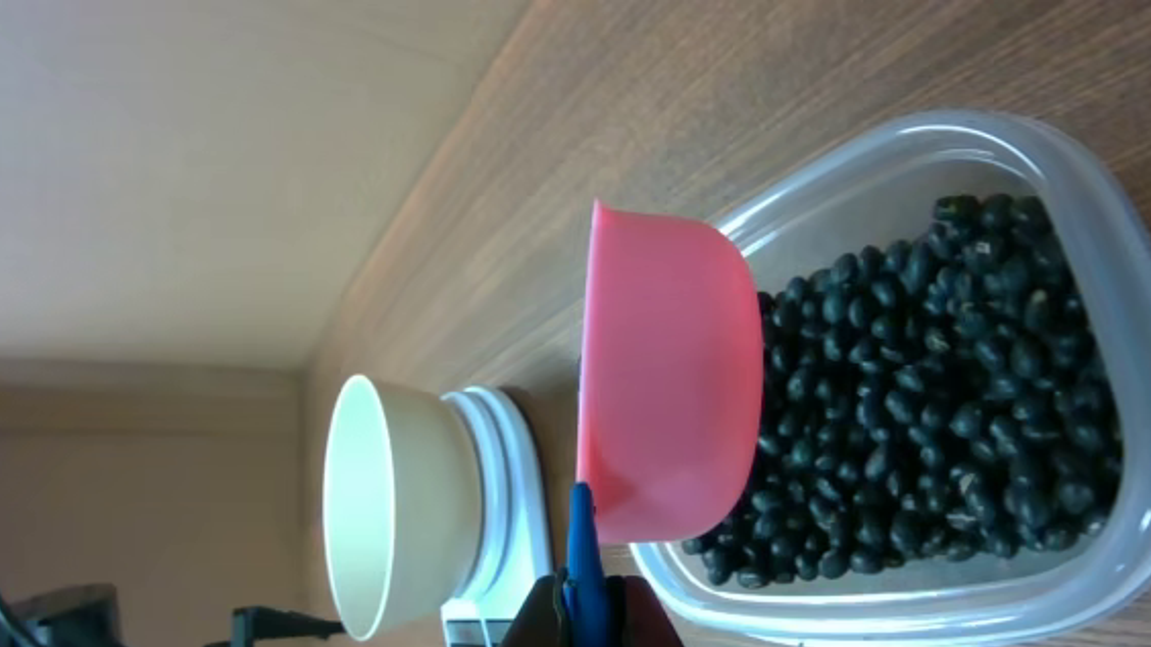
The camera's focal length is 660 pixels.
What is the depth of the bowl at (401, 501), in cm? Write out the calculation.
Real size ~ 13.6 cm
Edge pixels: (402, 386), (402, 621)
Size in pixels = 621 - 386 = 235 px
Depth = focal length * real size / size in pixels = 660 * 13.6 / 235 = 38.2 cm
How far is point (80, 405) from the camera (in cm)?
97.9
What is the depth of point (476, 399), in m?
0.448
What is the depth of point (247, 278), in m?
0.817
